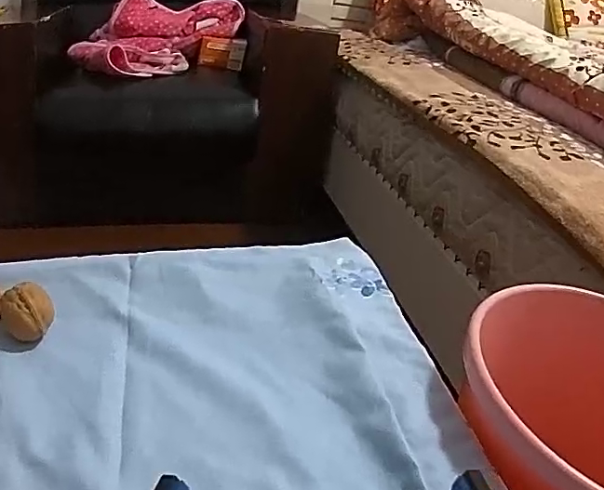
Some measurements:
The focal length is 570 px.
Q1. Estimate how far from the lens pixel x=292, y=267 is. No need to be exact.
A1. 0.4 m

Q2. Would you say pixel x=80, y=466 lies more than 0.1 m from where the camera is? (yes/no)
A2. yes

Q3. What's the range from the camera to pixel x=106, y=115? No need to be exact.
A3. 1.3 m

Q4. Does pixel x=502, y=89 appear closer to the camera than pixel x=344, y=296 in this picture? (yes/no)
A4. no

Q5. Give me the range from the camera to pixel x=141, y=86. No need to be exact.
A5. 1.4 m

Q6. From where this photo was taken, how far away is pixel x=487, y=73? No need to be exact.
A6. 1.3 m

